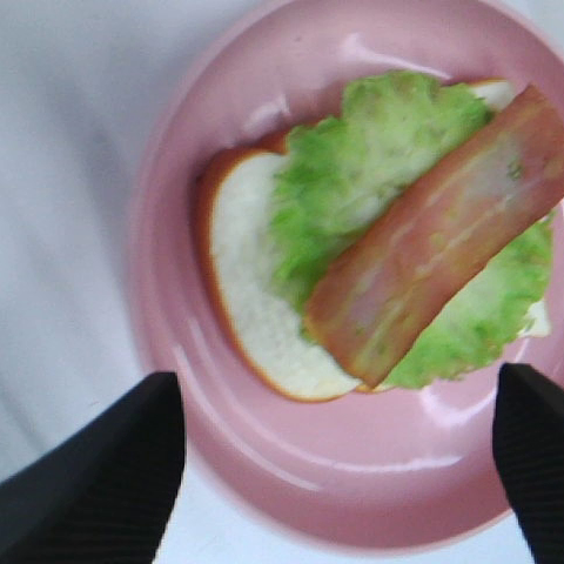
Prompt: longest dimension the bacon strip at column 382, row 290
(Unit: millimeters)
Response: 124 millimeters

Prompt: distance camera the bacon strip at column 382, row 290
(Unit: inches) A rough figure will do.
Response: 8 inches

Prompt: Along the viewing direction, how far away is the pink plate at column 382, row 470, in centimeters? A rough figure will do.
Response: 24 centimeters

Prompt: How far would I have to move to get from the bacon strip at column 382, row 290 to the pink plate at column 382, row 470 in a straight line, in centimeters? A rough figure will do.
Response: 8 centimeters

